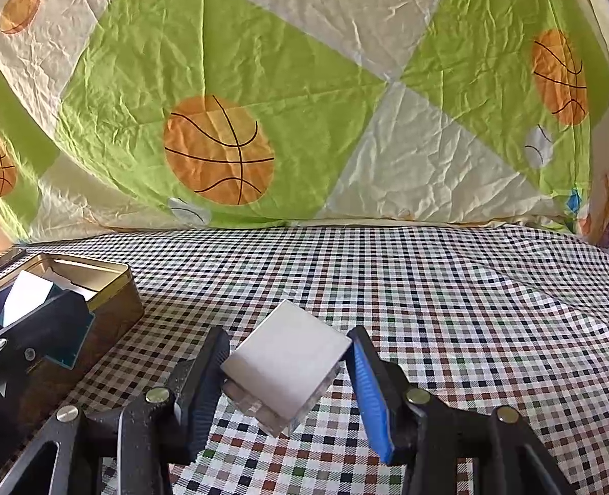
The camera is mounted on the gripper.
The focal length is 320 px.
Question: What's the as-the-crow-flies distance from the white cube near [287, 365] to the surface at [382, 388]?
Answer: Roughly 3.4cm.

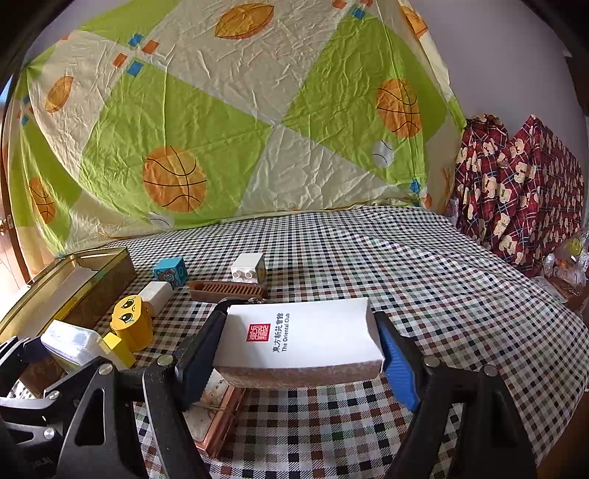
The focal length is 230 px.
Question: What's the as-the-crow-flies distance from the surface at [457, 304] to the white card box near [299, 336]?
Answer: Roughly 20.6cm.

